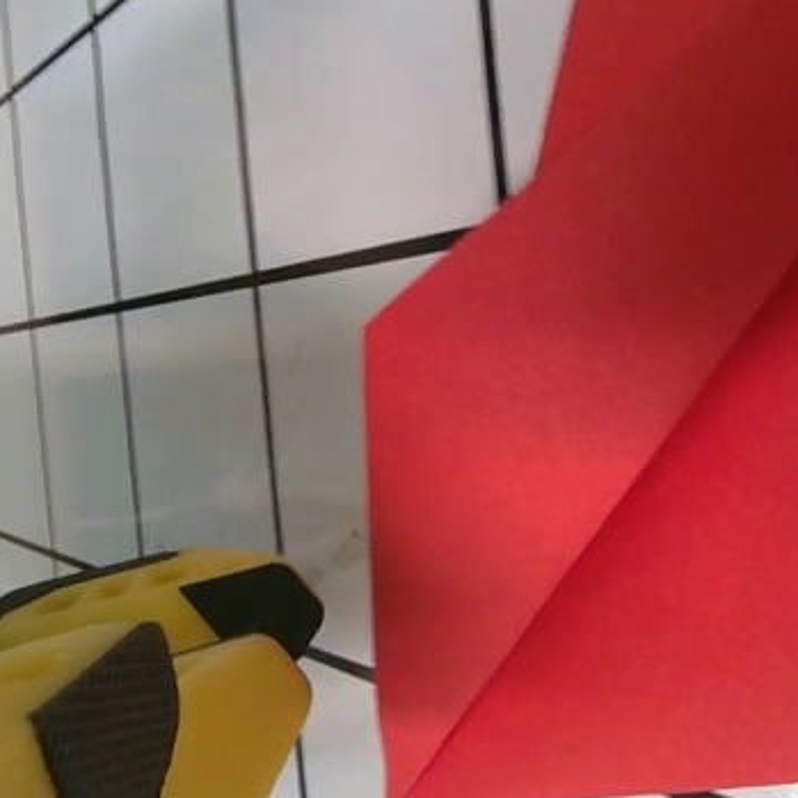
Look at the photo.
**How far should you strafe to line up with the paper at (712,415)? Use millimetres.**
right: 26 millimetres

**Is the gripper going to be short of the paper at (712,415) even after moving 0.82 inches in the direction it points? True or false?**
true

